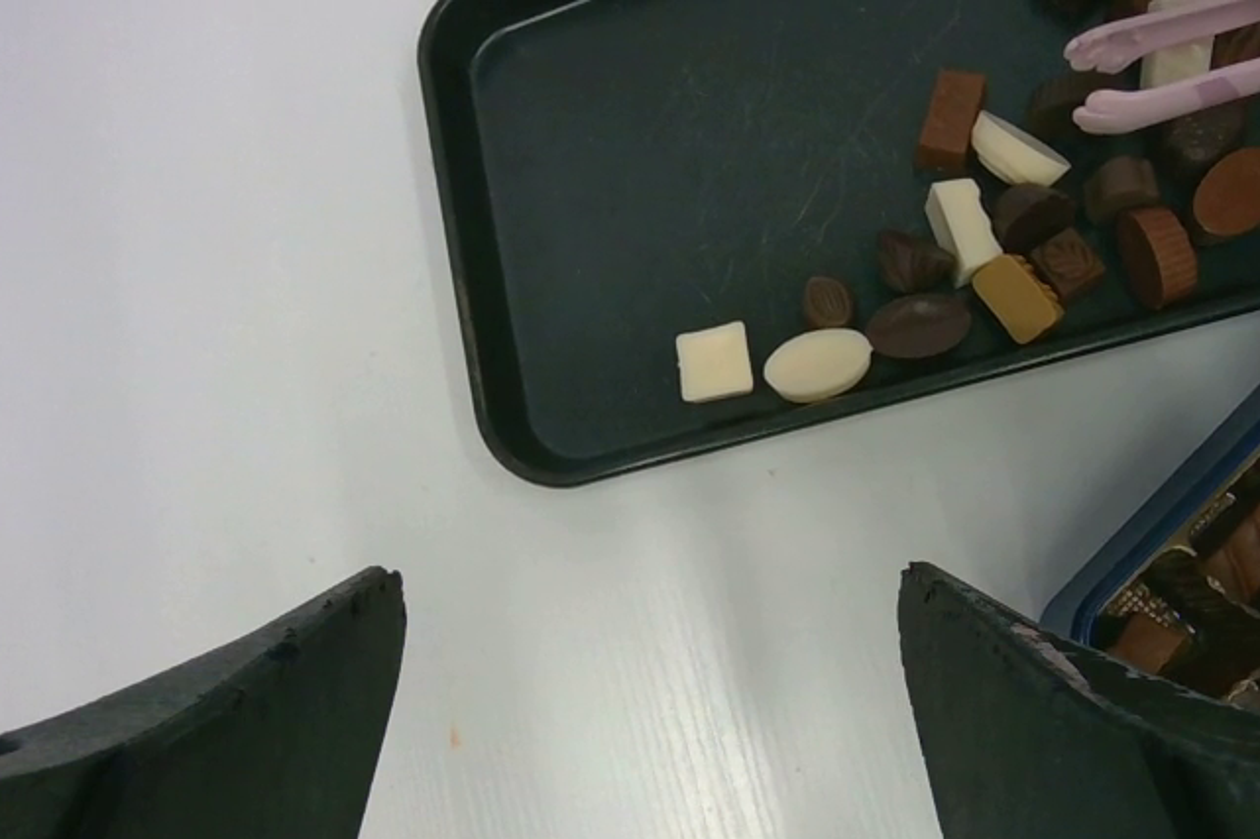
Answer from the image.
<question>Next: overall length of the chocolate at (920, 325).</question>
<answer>3.6 cm</answer>
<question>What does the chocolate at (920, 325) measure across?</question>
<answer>2.4 cm</answer>
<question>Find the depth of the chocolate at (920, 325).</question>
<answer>30.9 cm</answer>
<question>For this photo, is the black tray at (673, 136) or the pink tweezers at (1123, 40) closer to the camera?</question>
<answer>the pink tweezers</answer>
